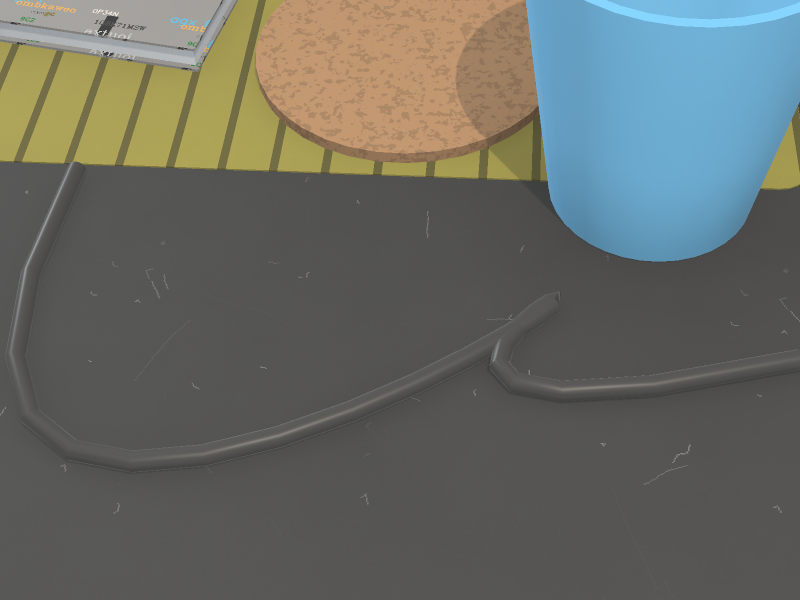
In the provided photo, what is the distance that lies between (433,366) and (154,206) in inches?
4.20

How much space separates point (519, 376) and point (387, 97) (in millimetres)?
118

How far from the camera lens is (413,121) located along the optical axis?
42.1 cm

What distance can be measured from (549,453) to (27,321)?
0.482 ft

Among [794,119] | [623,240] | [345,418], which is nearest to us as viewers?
[345,418]

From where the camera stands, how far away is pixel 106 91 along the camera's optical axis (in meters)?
0.441

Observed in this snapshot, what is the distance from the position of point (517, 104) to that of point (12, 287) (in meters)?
0.163

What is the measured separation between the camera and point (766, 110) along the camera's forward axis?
0.338m

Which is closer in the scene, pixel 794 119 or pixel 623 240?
pixel 623 240

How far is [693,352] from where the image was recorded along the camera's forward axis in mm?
364

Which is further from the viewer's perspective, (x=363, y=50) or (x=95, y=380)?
(x=363, y=50)

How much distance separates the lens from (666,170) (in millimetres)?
351

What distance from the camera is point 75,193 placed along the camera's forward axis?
0.408 m

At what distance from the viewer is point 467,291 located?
38.1cm

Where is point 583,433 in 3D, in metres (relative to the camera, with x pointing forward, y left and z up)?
(0.348, -0.047, -0.034)

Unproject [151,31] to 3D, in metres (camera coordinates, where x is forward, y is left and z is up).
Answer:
(0.446, 0.082, 0.088)

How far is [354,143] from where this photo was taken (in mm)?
416

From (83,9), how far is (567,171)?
0.602 feet

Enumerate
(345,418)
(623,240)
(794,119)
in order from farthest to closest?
(794,119), (623,240), (345,418)

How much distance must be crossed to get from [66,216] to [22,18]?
9.0cm

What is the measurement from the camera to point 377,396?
35.1 centimetres

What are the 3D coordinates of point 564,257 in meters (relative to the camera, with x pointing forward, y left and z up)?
(0.388, -0.047, 0.012)

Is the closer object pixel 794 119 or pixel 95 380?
pixel 95 380
